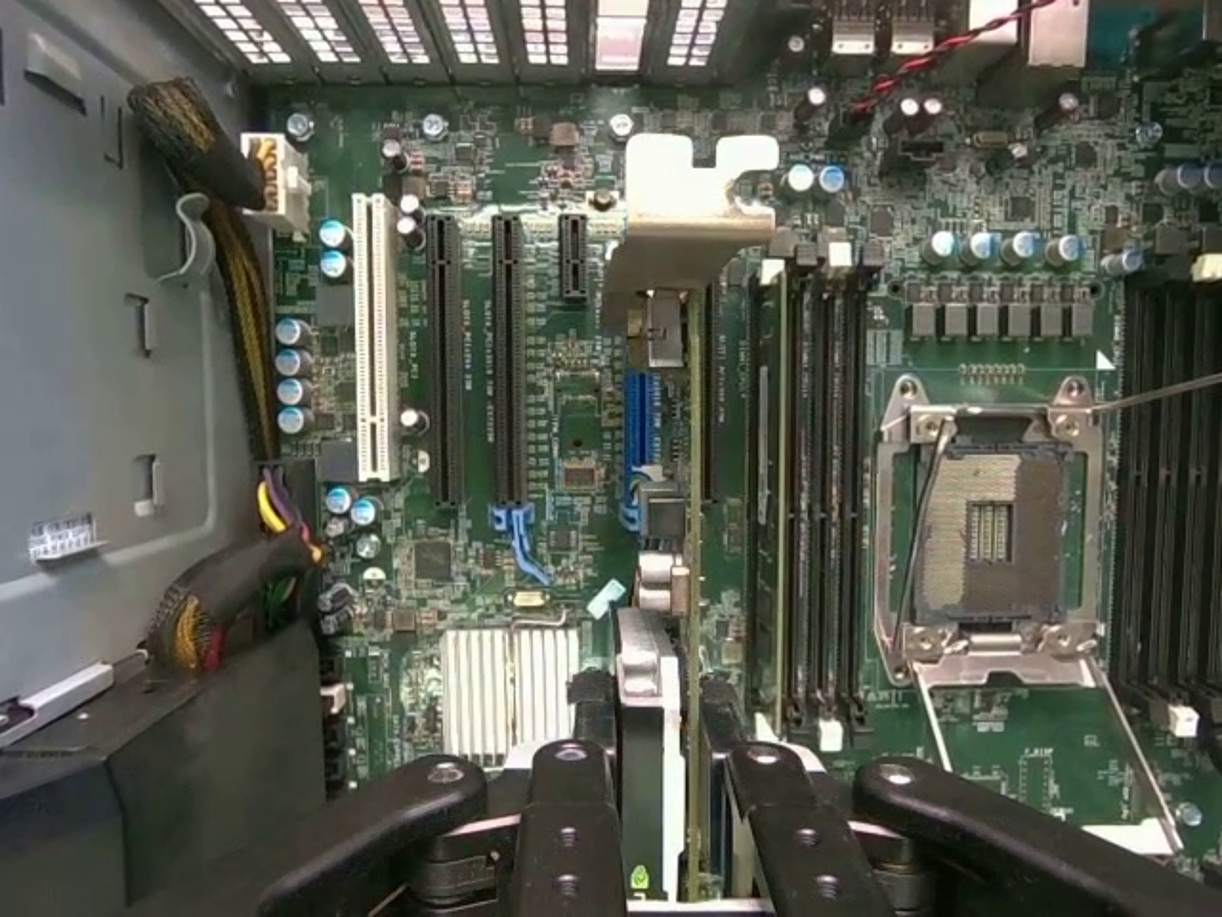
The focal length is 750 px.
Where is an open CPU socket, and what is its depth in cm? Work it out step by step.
Location: (984, 518)
Endpoints: (877, 530), (1100, 530)
Apparent size = 1100 - 877 = 223 px
Real size: about 7.6 cm
Distance from the camera = focal length * real size / apparent size = 750 * 7.6 / 223 = 25.6 cm
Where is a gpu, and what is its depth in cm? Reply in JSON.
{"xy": [659, 669], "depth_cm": 13.9}
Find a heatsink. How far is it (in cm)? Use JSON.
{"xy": [506, 690], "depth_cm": 24.3}
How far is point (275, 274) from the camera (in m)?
0.23
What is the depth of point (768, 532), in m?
0.23
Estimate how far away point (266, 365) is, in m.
0.23
